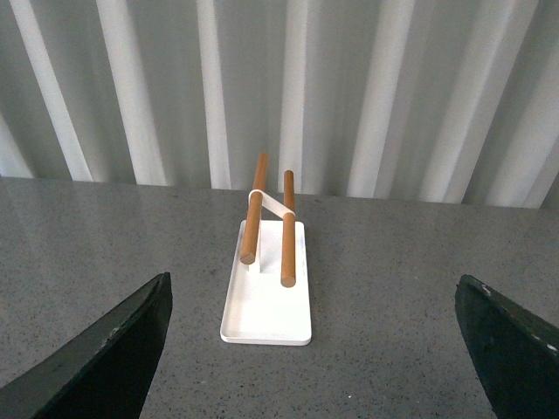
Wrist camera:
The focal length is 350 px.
**Question:** Tell me which of the spot at column 438, row 332 and the spot at column 292, row 103 is more distant from the lens.
[A] the spot at column 438, row 332 [B] the spot at column 292, row 103
**Answer:** B

**Question:** What's the camera's distance to the spot at column 316, row 51?
[A] 35.1 cm [B] 55.6 cm
**Answer:** B

**Question:** Is the spot at column 463, row 187 or is the spot at column 313, row 235 the farther one from the camera?
[A] the spot at column 463, row 187 [B] the spot at column 313, row 235
**Answer:** A

**Question:** I need the actual distance from the spot at column 463, row 187 to the spot at column 292, row 103, not the on-screen one.
[A] 27.6 cm [B] 13.8 cm [C] 19.5 cm [D] 39.0 cm
**Answer:** D

**Question:** camera to the spot at column 246, row 136 distance pls
[A] 186.9 cm [B] 312.5 cm [C] 111.8 cm [D] 66.9 cm
**Answer:** D

